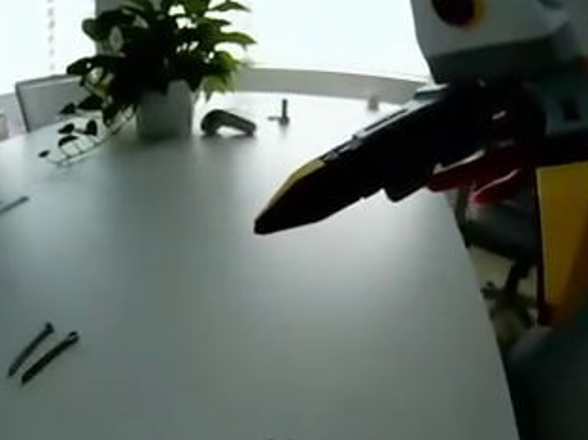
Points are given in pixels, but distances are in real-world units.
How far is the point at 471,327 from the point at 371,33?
230.2 centimetres

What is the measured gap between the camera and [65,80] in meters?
1.54

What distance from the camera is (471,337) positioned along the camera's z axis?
0.25 meters

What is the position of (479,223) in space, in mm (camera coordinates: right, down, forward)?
(652, -4, 1309)

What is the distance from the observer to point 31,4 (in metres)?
2.66

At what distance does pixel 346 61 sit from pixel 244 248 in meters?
2.21

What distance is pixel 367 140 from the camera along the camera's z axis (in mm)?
183

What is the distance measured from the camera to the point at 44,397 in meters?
0.17

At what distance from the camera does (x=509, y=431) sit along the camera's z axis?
174mm

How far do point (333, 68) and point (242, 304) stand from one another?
229.8cm

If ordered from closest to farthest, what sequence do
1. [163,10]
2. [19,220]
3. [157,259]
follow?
[157,259] < [19,220] < [163,10]

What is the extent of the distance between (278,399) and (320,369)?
34mm

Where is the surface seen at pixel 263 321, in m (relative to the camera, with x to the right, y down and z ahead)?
(-0.020, 0.067, 0.259)

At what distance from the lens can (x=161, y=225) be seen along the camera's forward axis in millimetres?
399

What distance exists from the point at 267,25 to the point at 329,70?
19.42 inches

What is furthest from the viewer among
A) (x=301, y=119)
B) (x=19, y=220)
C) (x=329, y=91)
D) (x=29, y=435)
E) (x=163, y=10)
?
(x=329, y=91)

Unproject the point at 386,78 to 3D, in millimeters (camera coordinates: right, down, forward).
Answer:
(556, -858, 2261)

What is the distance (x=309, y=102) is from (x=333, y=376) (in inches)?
57.18

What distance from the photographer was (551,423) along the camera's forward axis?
171 millimetres

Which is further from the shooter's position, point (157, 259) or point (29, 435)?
point (157, 259)

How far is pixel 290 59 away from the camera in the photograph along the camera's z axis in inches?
93.60

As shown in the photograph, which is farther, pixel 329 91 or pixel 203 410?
pixel 329 91

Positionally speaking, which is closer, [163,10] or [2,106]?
[163,10]
